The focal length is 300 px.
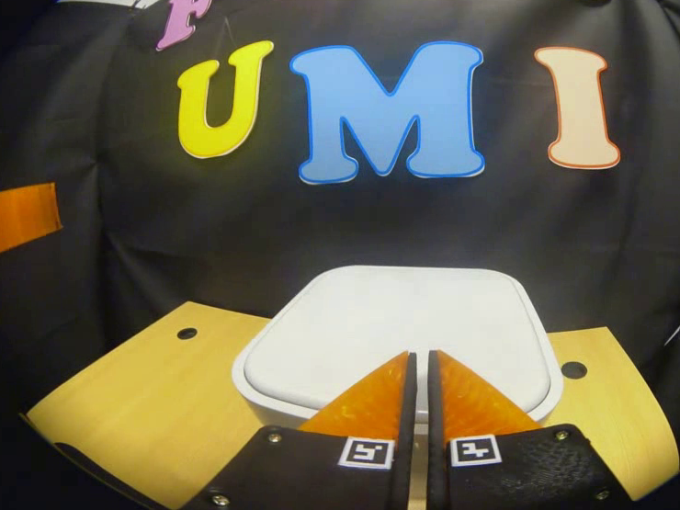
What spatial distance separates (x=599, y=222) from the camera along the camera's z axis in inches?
14.83

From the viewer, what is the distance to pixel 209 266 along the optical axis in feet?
2.074

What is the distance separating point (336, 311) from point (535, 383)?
0.494ft

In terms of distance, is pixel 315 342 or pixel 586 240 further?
pixel 586 240

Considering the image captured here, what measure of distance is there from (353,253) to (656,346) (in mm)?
812

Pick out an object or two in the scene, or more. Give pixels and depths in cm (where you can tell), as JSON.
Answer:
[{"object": "wooden table", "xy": [153, 394]}, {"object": "white garbage bin", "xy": [391, 330], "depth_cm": 19.4}]

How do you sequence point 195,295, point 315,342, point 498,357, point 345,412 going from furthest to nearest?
point 195,295 → point 315,342 → point 498,357 → point 345,412

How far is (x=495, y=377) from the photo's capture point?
134 millimetres

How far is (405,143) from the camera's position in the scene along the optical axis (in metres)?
0.434

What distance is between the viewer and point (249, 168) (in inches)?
20.91

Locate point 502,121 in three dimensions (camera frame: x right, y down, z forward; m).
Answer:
(0.251, -0.250, 0.379)

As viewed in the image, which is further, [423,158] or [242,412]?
[423,158]

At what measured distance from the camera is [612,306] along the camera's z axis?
1.347 ft

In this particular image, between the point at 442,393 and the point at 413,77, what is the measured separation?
496 mm

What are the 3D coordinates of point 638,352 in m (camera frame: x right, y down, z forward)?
(0.701, 0.311, 0.404)

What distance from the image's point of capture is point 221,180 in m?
0.557

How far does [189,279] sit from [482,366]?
2.285ft

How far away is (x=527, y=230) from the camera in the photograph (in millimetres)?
425
